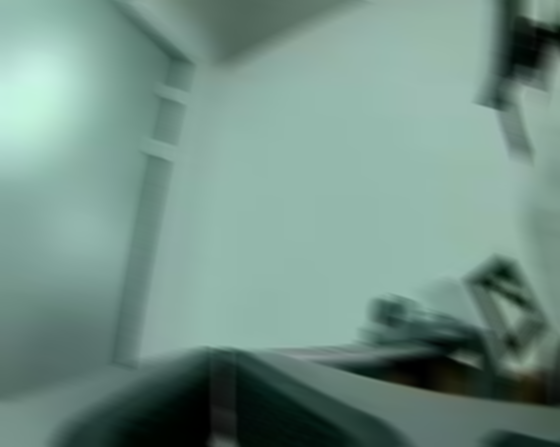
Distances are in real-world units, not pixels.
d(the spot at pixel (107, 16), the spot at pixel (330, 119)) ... 101.5 centimeters
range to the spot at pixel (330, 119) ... 114.0 centimeters
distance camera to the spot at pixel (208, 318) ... 105.9 centimeters
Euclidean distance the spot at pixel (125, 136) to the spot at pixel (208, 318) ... 75.2 centimeters
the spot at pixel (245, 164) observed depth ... 125.2 centimeters
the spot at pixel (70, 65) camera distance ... 78.1 centimeters
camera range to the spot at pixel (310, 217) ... 103.5 centimeters
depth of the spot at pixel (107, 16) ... 92.7 centimeters
